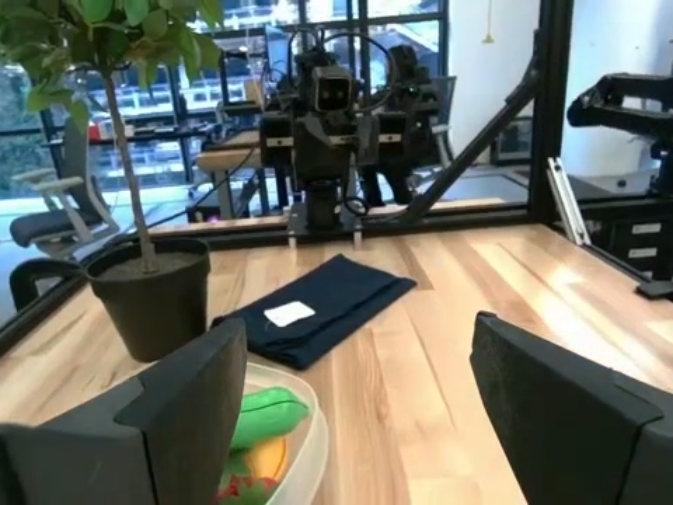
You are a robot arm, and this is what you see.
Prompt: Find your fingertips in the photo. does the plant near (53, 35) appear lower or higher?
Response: Higher.

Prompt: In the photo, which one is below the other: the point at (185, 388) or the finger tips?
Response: The point at (185, 388).

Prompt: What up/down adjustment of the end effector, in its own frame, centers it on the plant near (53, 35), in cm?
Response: Up 10.0 centimetres.

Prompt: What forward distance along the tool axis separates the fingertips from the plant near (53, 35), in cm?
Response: 30.9 centimetres.

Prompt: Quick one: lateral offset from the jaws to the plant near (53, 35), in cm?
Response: Left 22.3 centimetres.

